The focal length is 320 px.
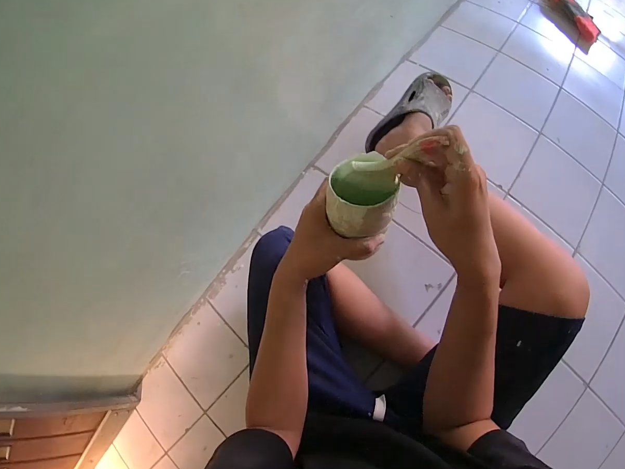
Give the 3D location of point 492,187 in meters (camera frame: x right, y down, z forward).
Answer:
(0.413, -0.111, 0.642)

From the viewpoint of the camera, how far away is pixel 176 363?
738 mm

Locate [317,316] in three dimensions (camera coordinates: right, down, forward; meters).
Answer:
(0.008, 0.135, 0.519)

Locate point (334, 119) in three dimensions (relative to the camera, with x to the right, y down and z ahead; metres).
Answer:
(0.055, -0.278, 0.734)

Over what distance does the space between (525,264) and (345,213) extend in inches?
10.36

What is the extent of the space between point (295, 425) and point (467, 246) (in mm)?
328

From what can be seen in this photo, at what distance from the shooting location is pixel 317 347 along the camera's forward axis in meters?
0.498

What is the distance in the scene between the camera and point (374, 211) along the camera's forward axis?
0.359 meters

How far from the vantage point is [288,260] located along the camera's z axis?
16.47 inches

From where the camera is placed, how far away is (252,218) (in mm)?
754

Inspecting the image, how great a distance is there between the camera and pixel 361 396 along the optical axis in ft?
1.548

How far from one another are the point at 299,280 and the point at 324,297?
13.1cm

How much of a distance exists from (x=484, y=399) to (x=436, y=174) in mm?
278

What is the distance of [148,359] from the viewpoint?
760mm

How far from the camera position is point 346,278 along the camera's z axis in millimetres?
546

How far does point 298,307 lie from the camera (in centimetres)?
41.7
